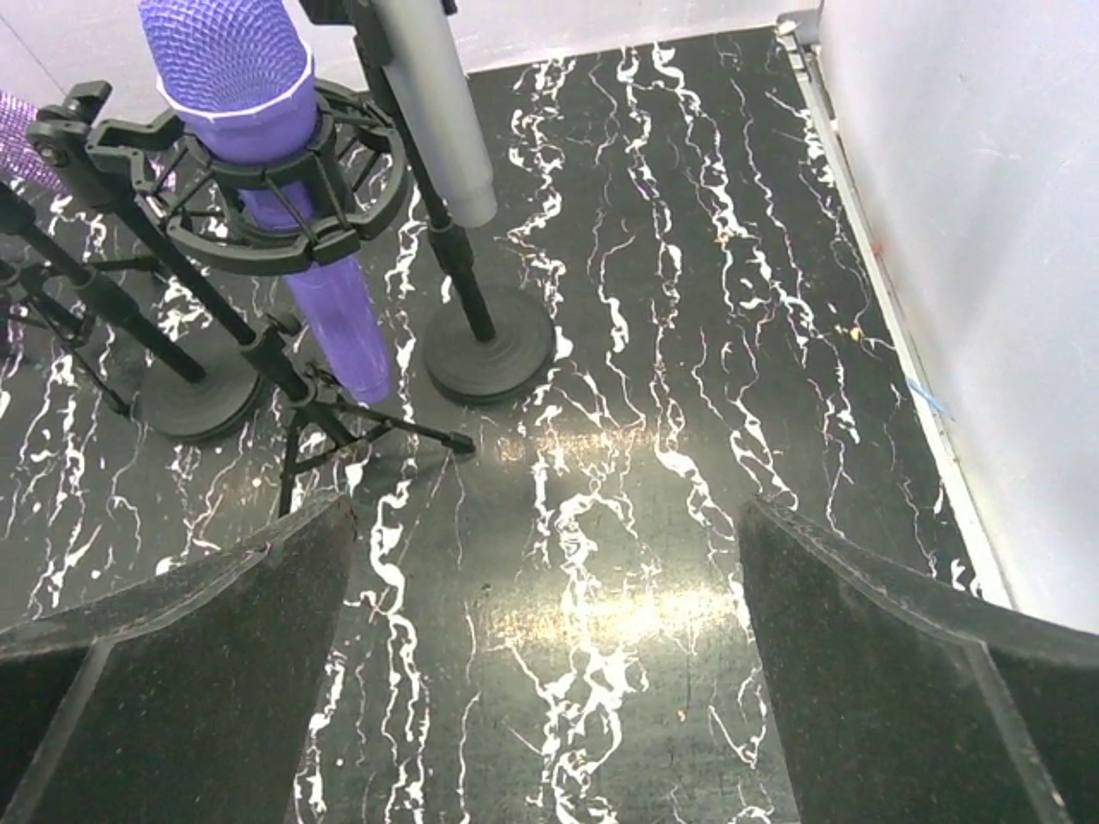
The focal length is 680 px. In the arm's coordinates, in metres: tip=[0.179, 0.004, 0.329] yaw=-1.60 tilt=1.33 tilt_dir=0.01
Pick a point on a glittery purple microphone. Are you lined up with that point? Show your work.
Glittery purple microphone: at (234, 64)
Spot straight below the gripper: (615, 671)
Gap right in the picture ≈ -0.093 m
Gap up in the picture ≈ 0.136 m
Picture right, in the arm's axes = (cos(yaw), sin(yaw)) = (cos(-1.60), sin(-1.60)) = (-0.029, -1.000)
Picture up, in the arm's axes = (-sin(yaw), cos(yaw)) = (1.000, -0.029)
Move = gap right × picture right + gap up × picture up = -0.093 × (-0.029, -1.000) + 0.136 × (1.000, -0.029) = (0.139, 0.089) m
Target = tip + move = (0.179, 0.004) + (0.139, 0.089) = (0.318, 0.093) m
Distance to move = √(0.139² + 0.089²) = 0.165 m
Lined up (within 0.02 m)? 0.165 ≥ 0.02, so no
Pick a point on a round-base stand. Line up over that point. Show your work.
Round-base stand: at (474, 373)
Spot straight below the gripper: (615, 671)
Gap right in the picture ≈ -0.100 m
Gap up in the picture ≈ 0.219 m
Picture right, in the arm's axes = (cos(yaw), sin(yaw)) = (cos(-1.60), sin(-1.60)) = (-0.029, -1.000)
Picture up, in the arm's axes = (-sin(yaw), cos(yaw)) = (1.000, -0.029)
Move = gap right × picture right + gap up × picture up = -0.100 × (-0.029, -1.000) + 0.219 × (1.000, -0.029) = (0.222, 0.094) m
Target = tip + move = (0.179, 0.004) + (0.222, 0.094) = (0.401, 0.098) m
Distance to move = √(0.222² + 0.094²) = 0.241 m
Lined up before the move (within 0.02 m)? 0.241 ≥ 0.02, so no
